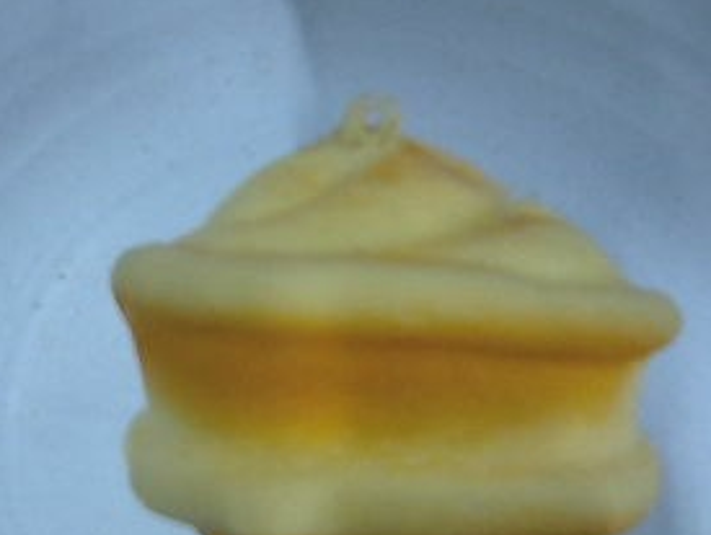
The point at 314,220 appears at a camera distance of 13.5 cm.
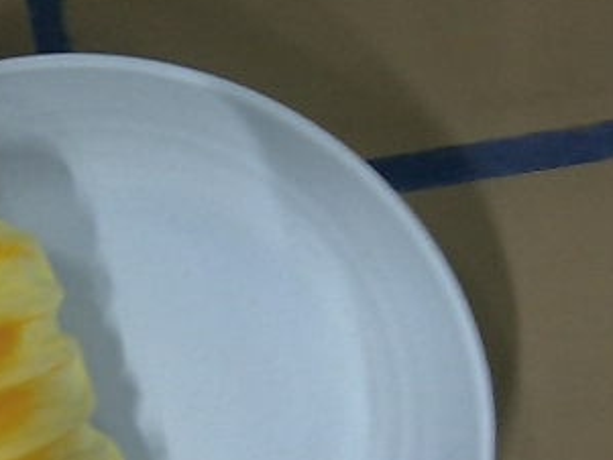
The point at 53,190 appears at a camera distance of 24.2 cm.
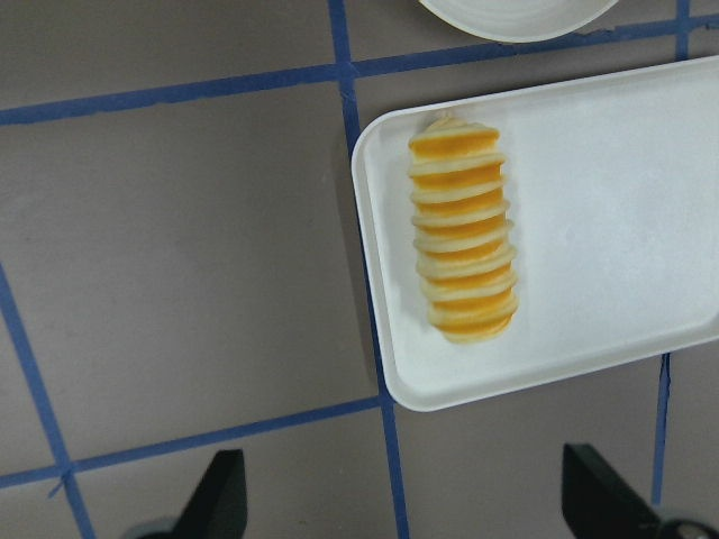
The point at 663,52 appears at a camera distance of 36.1 cm.
